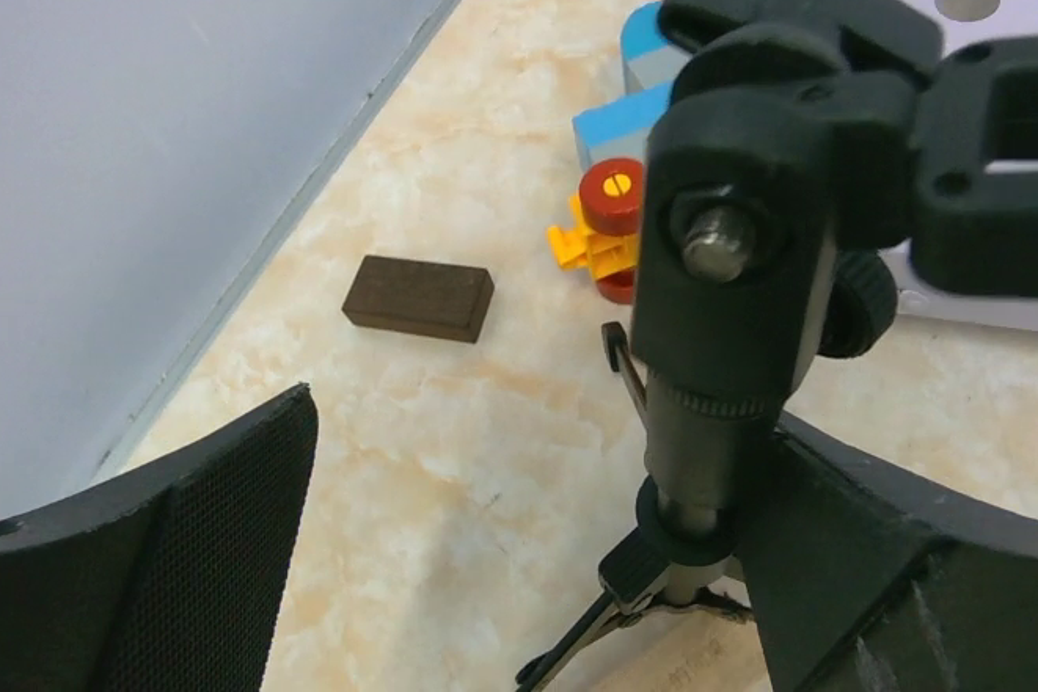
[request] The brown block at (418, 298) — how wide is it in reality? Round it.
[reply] I'd estimate 3 centimetres.
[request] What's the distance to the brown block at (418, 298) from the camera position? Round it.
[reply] 29 centimetres, roughly.
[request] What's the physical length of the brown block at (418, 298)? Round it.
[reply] I make the brown block at (418, 298) about 6 centimetres.
